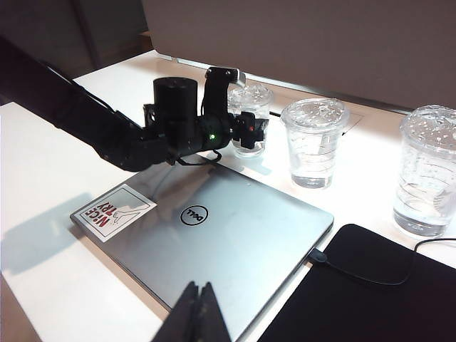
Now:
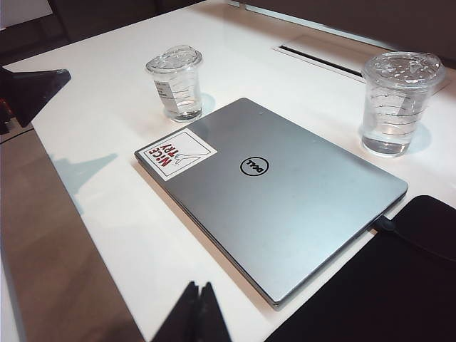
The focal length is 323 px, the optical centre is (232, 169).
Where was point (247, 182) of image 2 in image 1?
[188, 231]
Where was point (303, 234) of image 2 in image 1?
[245, 277]
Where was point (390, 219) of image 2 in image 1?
[321, 251]
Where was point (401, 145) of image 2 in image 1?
[325, 179]
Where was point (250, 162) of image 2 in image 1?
[190, 211]
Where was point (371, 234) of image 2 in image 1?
[307, 268]
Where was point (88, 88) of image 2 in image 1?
[19, 152]
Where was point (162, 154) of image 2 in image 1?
[100, 214]
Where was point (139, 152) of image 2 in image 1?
[75, 215]
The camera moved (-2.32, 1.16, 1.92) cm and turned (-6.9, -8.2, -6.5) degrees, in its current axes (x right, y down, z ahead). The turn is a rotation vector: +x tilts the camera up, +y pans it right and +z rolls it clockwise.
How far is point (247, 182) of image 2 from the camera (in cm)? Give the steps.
In image 1: (188, 231)
Lens distortion: small
With the camera's turn undone = (188, 231) rotated by (6.9, 8.2, 6.5) degrees = (230, 188)
Parallax in x = 230 - 247 = -17 px
Pixels from centre = 230 - 232 = -2 px
Depth = (focal length * move right - pixels from centre * move ahead) / parallax = (323 * (-2.32) - (-2) * 1.92) / (-17) = (-749.36 - (-3.84)) / (-17) = -745.52 / (-17) = 43.9 cm
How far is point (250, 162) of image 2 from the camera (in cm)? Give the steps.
In image 1: (190, 211)
Lens distortion: small
With the camera's turn undone = (190, 211) rotated by (6.9, 8.2, 6.5) degrees = (234, 169)
Parallax in x = 234 - 250 = -16 px
Pixels from centre = 234 - 232 = 2 px
Depth = (focal length * move right - pixels from centre * move ahead) / parallax = (323 * (-2.32) - 2 * 1.92) / (-16) = (-749.36 - 3.84) / (-16) = -753.2 / (-16) = 47.1 cm
